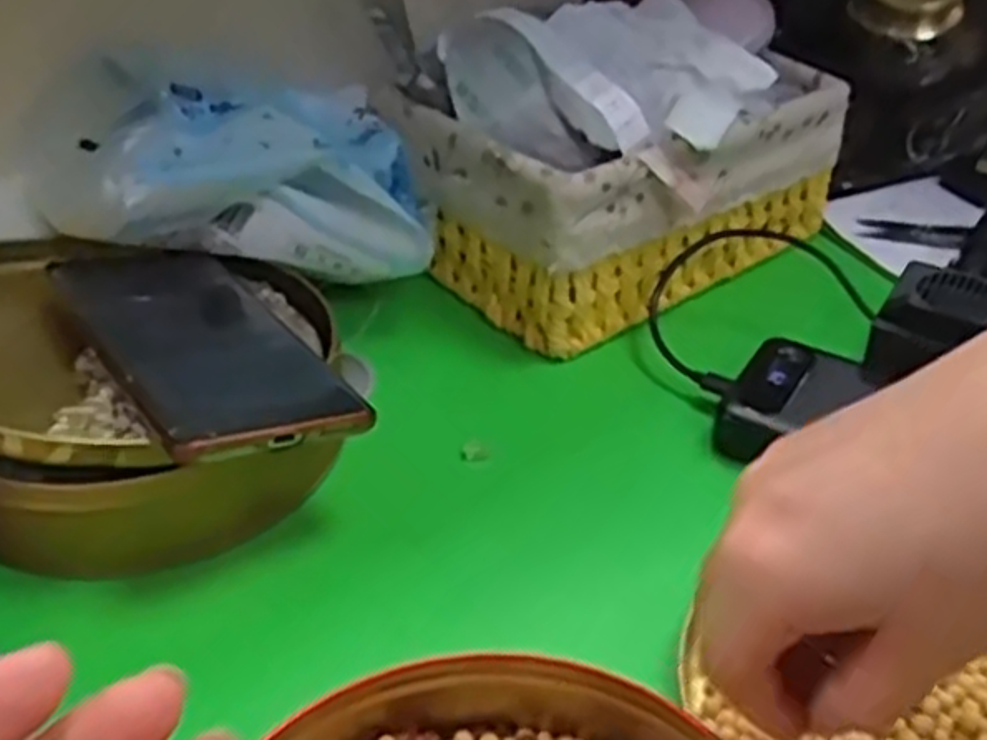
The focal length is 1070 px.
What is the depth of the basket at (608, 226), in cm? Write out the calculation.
Opposite edges: (386, 120), (848, 87)
True span ≈ 25.7 cm
Span in the image = √((848 − 386)² + (120 − 87)²) = 463 px
Distance = focal length × true span ÷ span in the image = 1070 × 25.7 ÷ 463 = 59.4 cm
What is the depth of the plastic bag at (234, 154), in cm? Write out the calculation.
Opposite edges: (31, 157), (433, 218)
True span ≈ 18.9 cm
Span in the image = √((433 − 31)² + (218 − 157)²) = 407 px
Distance = focal length × true span ÷ span in the image = 1070 × 18.9 ÷ 407 = 49.7 cm
